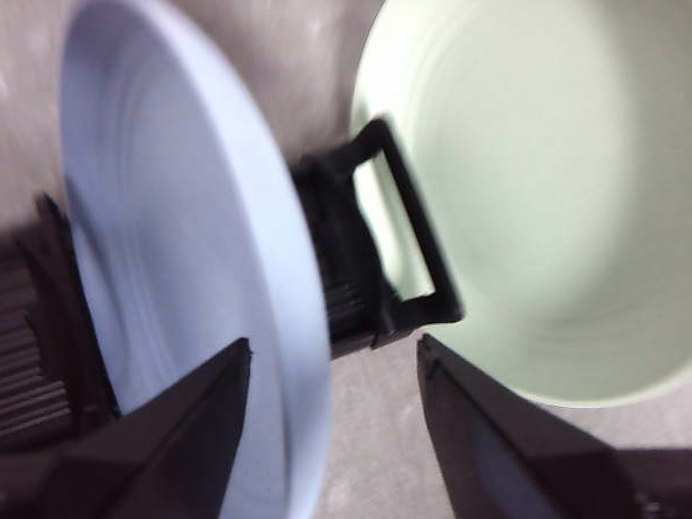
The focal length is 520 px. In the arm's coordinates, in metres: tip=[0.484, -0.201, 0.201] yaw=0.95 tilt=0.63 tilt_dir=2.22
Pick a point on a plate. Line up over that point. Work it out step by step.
Plate: at (191, 236)
Spot straight below the gripper: (338, 373)
Error right in the image ~ -0.041 m
Error up in the image ~ 0.052 m
Image right, in the arm's axes = (cos(yaw), sin(yaw)) = (cos(0.95), sin(0.95)) = (0.582, 0.813)
Image up, in the arm's axes = (-sin(yaw), cos(yaw)) = (-0.813, 0.582)
Move = error right * image right + error up * image up = -0.041 * (0.582, 0.813) + 0.052 * (-0.813, 0.582) = (-0.066, -0.003) m
New position = tip + move = (0.484, -0.201) + (-0.066, -0.003) = (0.418, -0.204) m
Distance to move = sqrt((-0.066)**2 + (-0.003)**2) = 0.066 m
Lined up before moving (within 0.02 m)? 0.066 >= 0.02, so no
